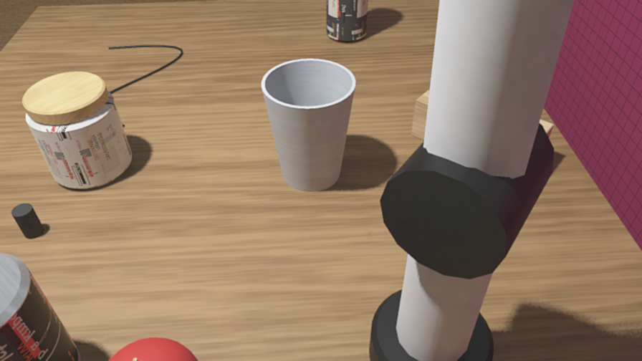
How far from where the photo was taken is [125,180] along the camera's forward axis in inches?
21.94

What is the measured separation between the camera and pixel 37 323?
33.1cm

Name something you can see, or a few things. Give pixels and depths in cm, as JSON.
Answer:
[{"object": "jar", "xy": [77, 129], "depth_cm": 49.4}, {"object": "cup", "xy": [312, 127], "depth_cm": 47.1}, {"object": "cap", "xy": [27, 220], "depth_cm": 48.0}]

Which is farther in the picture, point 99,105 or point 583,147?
point 583,147

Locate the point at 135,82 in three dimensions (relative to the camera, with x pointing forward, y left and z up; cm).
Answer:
(70.7, 25.6, 13.6)

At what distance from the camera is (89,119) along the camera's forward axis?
50.0cm

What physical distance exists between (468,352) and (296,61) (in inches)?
12.38

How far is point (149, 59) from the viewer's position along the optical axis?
756 mm

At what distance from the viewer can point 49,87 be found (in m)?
0.51

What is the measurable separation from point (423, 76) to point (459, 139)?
0.50 meters

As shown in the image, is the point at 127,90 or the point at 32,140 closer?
the point at 32,140

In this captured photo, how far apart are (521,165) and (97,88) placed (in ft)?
1.39

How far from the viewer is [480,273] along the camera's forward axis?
0.845 ft

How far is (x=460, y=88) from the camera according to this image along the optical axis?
0.22 meters

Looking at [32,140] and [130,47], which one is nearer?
[32,140]

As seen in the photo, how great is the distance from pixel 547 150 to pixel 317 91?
0.992 feet

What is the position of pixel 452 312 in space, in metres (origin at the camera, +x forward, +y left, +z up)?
(0.314, -0.081, -0.081)

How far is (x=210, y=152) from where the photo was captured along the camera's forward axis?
23.30 inches
